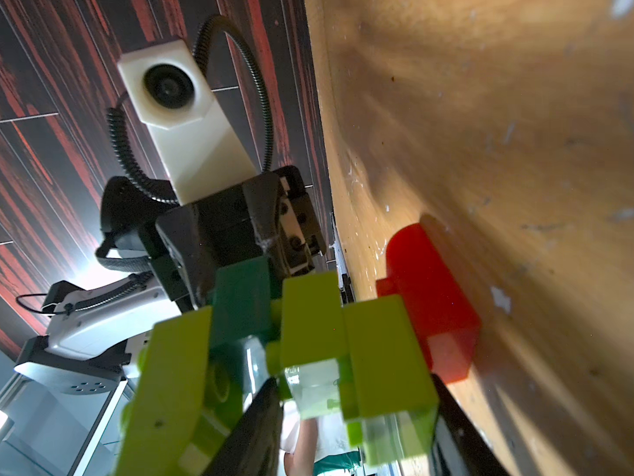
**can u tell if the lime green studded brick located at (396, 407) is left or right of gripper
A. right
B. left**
A

